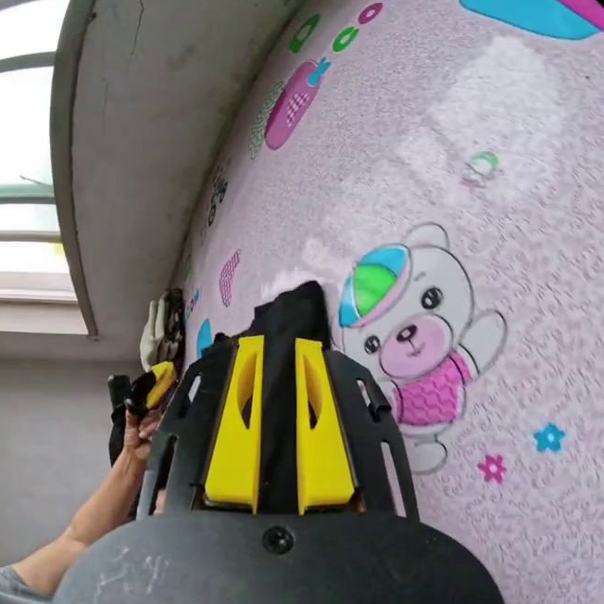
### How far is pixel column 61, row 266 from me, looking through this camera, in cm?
Its depth is about 120.4 cm.

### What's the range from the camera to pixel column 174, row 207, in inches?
Its depth is about 32.6 in.

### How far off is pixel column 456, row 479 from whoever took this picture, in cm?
11.4 cm from the camera.

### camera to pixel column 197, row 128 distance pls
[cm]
Its depth is about 60.6 cm.

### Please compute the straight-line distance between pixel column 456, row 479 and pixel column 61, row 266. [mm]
~1974 mm

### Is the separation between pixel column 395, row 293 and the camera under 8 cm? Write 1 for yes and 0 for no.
0

